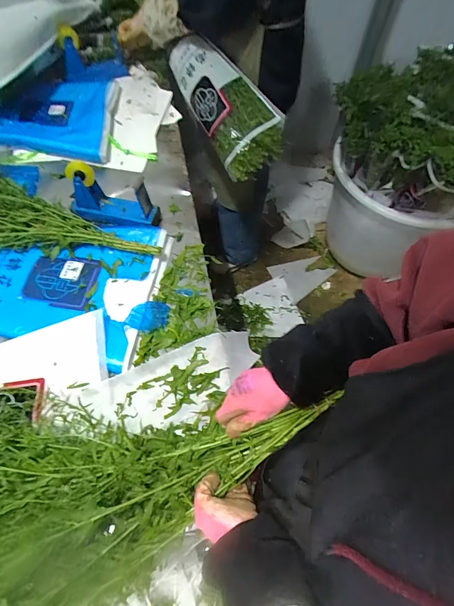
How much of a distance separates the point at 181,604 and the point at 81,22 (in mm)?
1506

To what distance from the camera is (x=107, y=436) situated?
49.3 cm

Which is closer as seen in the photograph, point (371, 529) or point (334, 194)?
point (371, 529)

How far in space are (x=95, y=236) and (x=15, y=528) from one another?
1.723 feet

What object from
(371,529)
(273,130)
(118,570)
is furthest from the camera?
(273,130)

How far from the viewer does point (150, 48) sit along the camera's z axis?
1108 millimetres

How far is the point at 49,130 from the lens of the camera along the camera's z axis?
0.935m

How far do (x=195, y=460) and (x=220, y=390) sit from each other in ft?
0.570

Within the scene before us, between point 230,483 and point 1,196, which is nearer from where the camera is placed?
point 230,483

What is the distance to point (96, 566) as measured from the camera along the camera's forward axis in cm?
41.6

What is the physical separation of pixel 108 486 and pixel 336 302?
142.7cm

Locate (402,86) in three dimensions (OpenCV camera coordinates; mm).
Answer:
(600, -741, 1171)

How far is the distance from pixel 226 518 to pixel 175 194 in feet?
2.429

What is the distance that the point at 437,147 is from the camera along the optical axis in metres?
1.019

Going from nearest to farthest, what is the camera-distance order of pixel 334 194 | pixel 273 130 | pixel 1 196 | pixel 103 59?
pixel 1 196 < pixel 273 130 < pixel 103 59 < pixel 334 194

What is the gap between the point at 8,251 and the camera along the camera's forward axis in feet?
2.358

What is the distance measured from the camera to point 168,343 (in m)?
0.671

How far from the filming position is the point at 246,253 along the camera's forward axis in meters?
1.641

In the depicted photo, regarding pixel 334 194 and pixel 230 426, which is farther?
pixel 334 194

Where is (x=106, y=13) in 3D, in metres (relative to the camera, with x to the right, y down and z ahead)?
(-0.389, -0.933, 1.105)

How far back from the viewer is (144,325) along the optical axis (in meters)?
0.676

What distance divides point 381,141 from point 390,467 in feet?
3.569

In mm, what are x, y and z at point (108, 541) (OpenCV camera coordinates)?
(-145, 293, 420)
